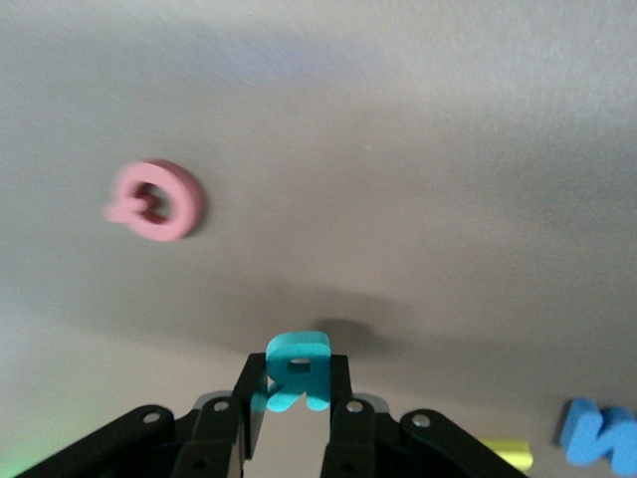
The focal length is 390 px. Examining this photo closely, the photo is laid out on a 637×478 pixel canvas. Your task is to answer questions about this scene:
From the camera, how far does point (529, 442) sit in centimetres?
18.0

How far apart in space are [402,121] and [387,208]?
31 millimetres

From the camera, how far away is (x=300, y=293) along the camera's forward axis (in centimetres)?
16.5

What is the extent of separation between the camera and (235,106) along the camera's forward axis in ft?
0.444

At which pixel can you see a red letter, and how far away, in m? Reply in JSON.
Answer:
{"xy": [154, 199], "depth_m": 0.156}

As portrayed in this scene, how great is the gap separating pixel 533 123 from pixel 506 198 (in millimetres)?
26

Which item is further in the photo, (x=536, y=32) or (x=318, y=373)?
(x=318, y=373)

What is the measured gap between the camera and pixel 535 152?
126mm

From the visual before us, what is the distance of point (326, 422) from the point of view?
0.196 m

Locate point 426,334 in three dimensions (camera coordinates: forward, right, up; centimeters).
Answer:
(16.3, 4.4, -3.8)

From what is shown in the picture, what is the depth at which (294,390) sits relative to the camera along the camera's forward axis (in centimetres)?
15.3

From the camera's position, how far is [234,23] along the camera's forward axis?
0.407 ft

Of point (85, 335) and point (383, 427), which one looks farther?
point (85, 335)

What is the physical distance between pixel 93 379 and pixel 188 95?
170 mm

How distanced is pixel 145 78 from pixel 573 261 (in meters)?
0.168

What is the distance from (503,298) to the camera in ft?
0.492

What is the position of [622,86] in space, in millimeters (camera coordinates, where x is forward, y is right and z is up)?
(114, 89, 47)

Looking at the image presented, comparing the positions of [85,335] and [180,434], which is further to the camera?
[85,335]
